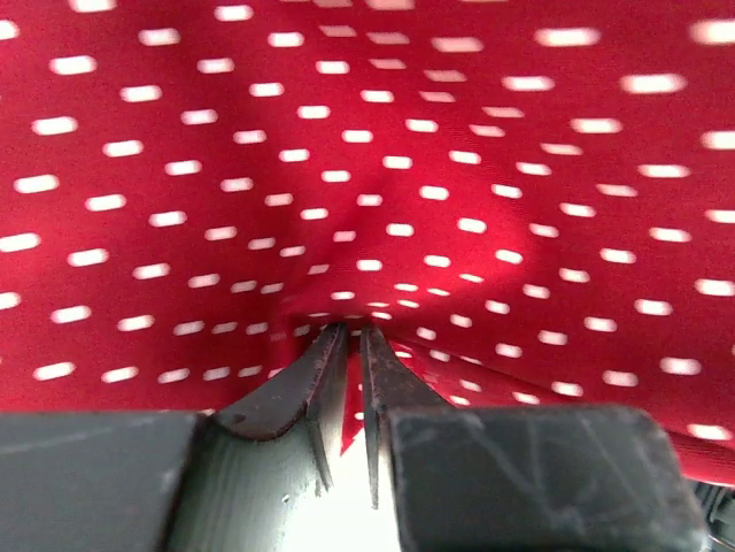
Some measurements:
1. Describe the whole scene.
Red fabric with white marks fills most of the view, with folds gathering toward the lower middle. Two dark gripper fingers reach in from the bottom edge, with their tips close together at the fabric. A bright area shows between the fingers.
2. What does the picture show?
It shows a close-up of a dark two-fingered gripper at a piece of red fabric with white marks.
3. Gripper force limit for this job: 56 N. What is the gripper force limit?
The gripper force limit is 56 N.
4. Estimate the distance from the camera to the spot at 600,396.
Its depth is about 11.5 cm.
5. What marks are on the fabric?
It has rows of small white dash-like spots.
